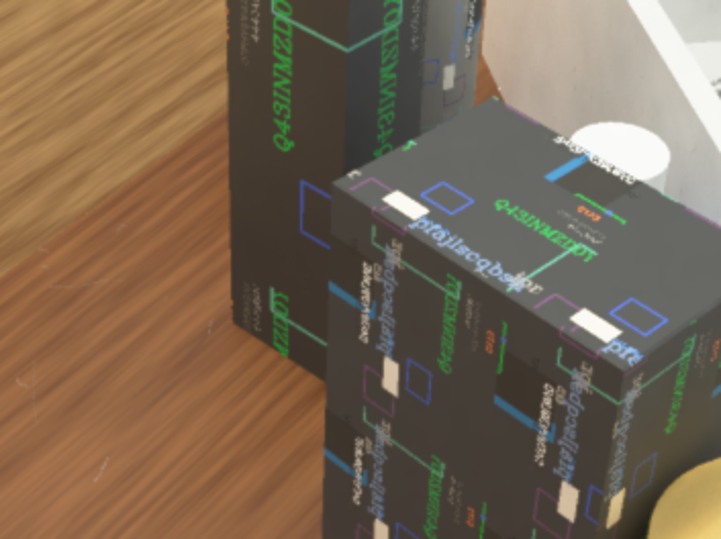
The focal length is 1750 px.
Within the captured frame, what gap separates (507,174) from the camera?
0.459m

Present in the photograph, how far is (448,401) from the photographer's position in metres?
0.458

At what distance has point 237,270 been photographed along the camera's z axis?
0.618 metres

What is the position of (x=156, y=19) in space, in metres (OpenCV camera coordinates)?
(-0.125, -0.153, 1.084)

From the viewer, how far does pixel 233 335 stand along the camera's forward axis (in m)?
0.632

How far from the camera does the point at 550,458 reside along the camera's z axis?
1.429 ft

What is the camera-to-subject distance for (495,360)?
0.435m

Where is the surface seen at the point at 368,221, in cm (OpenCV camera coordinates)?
(0.2, -1.2, 44.9)

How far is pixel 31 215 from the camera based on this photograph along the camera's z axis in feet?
3.447

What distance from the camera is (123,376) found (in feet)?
2.011

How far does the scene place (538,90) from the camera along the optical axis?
2.315ft

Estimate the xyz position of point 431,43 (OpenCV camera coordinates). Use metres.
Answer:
(0.024, -0.076, 0.588)
